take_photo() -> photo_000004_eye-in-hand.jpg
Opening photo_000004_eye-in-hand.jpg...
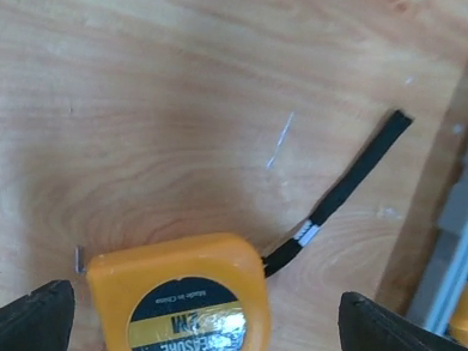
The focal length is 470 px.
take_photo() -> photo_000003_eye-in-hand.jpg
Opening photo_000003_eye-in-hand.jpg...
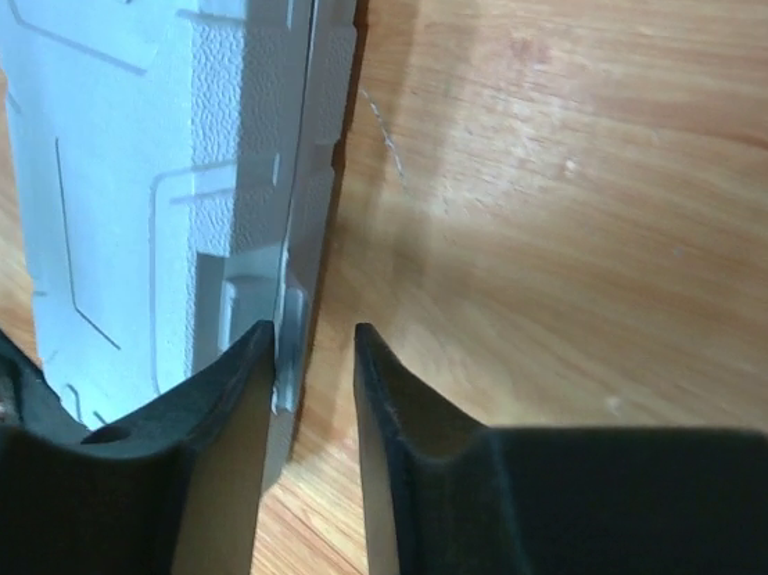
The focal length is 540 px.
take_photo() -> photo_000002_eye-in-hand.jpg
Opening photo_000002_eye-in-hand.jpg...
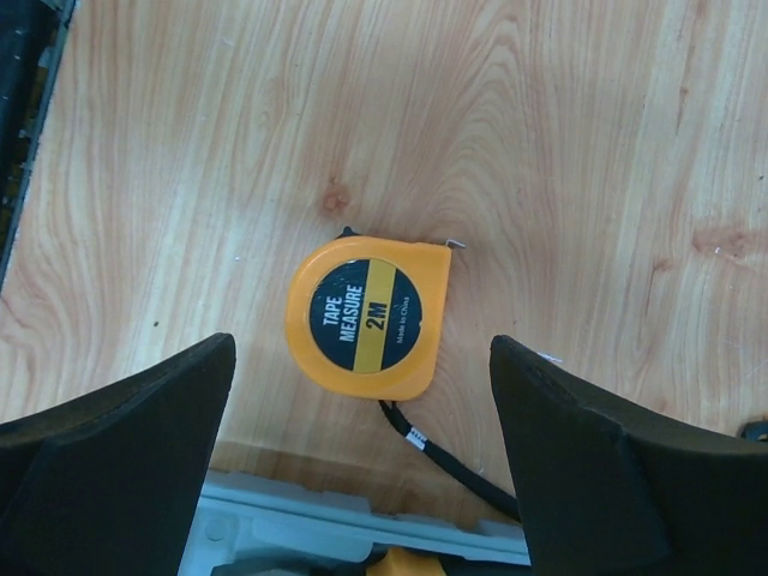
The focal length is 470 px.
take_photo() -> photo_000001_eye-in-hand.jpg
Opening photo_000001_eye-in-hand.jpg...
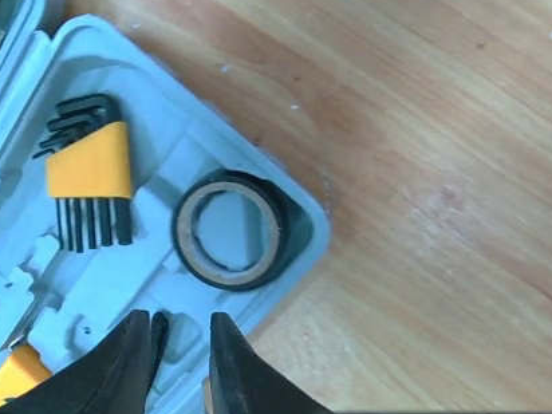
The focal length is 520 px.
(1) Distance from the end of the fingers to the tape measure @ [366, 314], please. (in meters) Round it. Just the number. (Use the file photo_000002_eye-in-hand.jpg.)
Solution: 0.02
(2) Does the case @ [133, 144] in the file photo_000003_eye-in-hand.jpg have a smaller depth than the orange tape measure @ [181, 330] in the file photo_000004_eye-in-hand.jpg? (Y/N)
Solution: Y
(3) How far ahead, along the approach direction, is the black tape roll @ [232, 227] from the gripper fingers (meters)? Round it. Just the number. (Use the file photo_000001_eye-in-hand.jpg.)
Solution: 0.05
